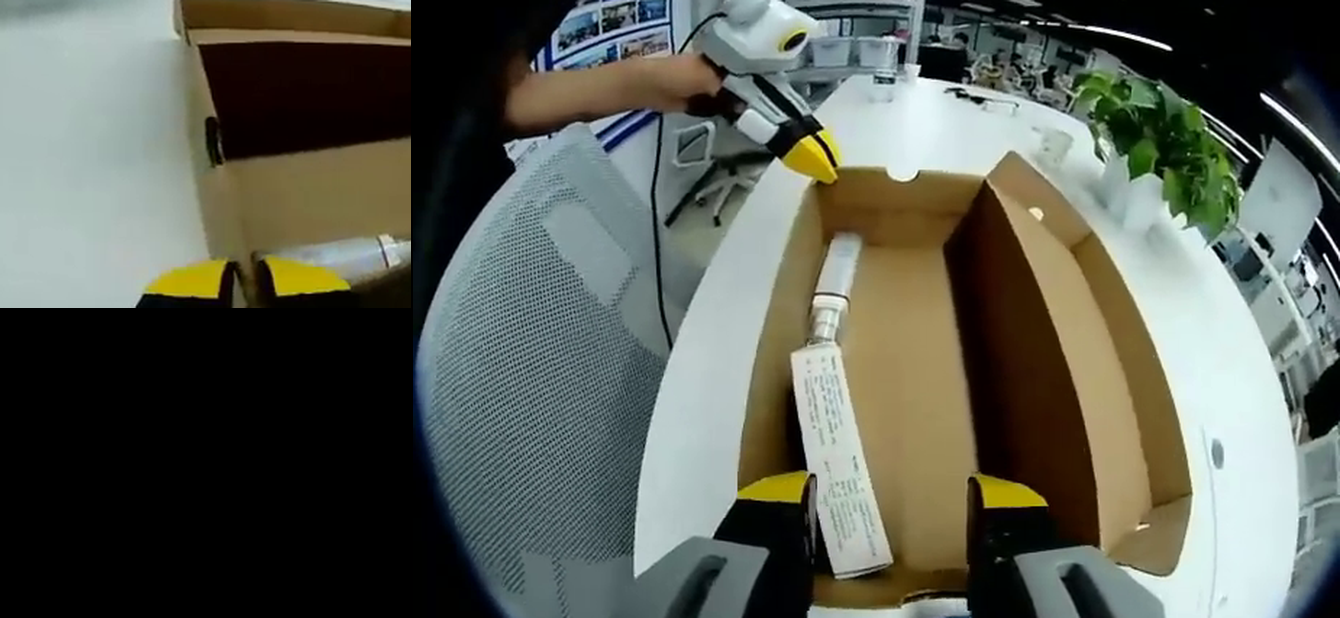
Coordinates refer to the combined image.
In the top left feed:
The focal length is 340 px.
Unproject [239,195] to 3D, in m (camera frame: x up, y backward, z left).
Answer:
(-0.029, -0.232, -0.023)

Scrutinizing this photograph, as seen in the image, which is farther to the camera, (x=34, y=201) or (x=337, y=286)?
(x=34, y=201)

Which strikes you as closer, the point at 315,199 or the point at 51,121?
the point at 315,199

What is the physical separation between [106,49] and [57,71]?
0.196 ft

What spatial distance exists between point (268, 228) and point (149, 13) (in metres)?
0.304

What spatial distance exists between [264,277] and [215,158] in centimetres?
6.6

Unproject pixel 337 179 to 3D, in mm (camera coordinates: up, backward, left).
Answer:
(-21, -242, -100)

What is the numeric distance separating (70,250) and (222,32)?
25.2 cm

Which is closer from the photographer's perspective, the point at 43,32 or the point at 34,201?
the point at 34,201

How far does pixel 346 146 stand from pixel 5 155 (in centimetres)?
28.6

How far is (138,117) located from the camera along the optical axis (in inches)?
10.94

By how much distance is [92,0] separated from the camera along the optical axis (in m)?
0.408

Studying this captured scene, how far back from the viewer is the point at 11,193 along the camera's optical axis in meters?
0.224

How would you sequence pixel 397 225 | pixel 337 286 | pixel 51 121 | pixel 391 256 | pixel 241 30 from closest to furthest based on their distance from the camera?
pixel 337 286
pixel 391 256
pixel 397 225
pixel 51 121
pixel 241 30

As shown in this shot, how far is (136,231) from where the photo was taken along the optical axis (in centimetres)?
21.6

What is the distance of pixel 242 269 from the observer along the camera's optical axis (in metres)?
0.114

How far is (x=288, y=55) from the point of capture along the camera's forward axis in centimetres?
20.9

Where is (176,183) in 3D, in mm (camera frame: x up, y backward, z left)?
(-22, -240, 21)

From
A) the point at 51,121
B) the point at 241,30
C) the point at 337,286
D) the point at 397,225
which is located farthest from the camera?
the point at 241,30

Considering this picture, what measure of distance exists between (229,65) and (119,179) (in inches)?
4.47

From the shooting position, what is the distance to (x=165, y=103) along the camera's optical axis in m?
0.290

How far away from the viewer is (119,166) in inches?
9.69

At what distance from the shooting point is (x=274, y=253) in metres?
0.192
